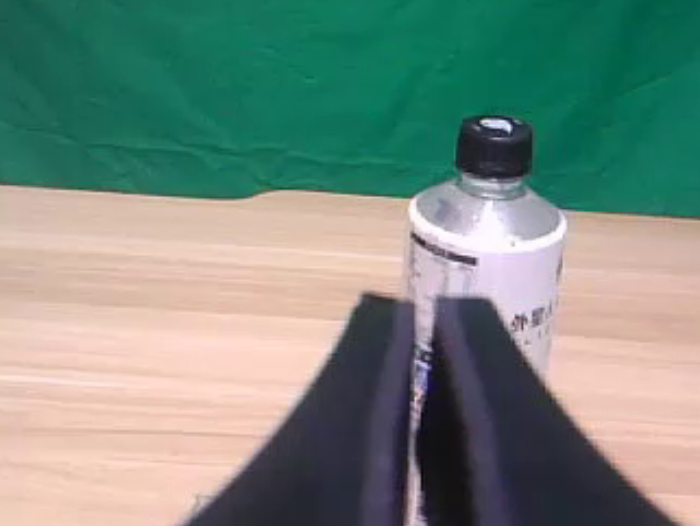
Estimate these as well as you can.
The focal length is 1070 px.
The spot at <339, 376> sits 100 mm from the camera.
Measured from the camera, the farther of the spot at <162, 123> and the spot at <537, 271> is the spot at <162, 123>.
In this photo, of the spot at <293, 44> and the spot at <504, 304>, the more distant one is the spot at <293, 44>.
The range from the camera to the spot at <354, 77> is 1034 mm.
